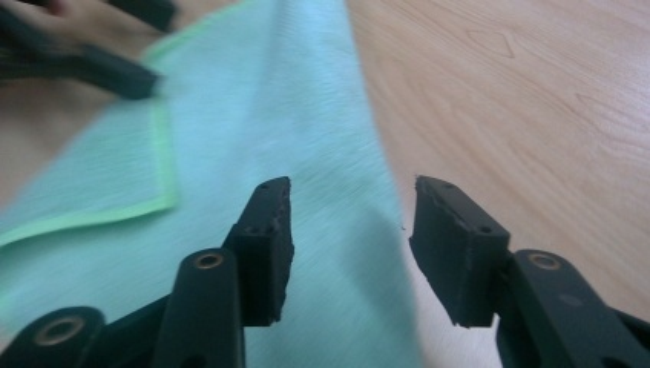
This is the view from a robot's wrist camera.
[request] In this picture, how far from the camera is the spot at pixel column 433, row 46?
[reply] 191 millimeters
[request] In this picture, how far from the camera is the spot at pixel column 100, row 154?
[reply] 181 millimeters
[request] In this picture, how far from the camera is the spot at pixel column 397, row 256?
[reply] 142 millimeters
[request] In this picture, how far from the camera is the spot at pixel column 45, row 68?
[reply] 159 millimeters
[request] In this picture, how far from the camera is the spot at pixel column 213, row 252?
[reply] 71 millimeters
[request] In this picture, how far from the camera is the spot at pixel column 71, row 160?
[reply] 181 millimeters
